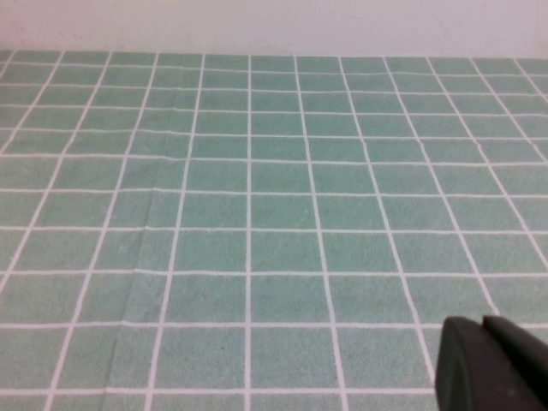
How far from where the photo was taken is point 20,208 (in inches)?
14.41

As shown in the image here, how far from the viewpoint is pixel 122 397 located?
261mm

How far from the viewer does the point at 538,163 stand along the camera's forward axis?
1.439 feet

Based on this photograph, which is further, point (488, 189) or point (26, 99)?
point (26, 99)

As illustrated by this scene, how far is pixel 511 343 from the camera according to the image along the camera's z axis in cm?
9.8

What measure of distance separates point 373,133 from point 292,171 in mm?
97

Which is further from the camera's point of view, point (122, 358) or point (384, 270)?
point (384, 270)

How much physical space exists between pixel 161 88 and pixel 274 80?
0.115 meters

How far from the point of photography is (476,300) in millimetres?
322

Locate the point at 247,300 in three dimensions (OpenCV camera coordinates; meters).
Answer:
(-0.012, 0.054, 0.313)

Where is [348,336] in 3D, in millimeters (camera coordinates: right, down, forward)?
(47, 72, 296)

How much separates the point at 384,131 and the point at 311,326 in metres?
0.233

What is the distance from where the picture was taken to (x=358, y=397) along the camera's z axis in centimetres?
26.7

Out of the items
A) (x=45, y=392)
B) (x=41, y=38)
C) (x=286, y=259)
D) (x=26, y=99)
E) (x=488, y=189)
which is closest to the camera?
(x=45, y=392)

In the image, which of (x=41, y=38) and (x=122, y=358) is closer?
(x=122, y=358)

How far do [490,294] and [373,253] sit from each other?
2.97 inches

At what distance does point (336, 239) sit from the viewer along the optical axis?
1.172 ft

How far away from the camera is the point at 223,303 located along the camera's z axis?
0.309m

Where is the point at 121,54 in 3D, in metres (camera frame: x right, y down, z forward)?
(-0.155, -0.167, 0.554)

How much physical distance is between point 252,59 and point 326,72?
0.271ft

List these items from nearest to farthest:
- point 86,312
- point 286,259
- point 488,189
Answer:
point 86,312, point 286,259, point 488,189

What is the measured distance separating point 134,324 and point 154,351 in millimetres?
23

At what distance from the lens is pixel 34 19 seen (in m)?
0.534
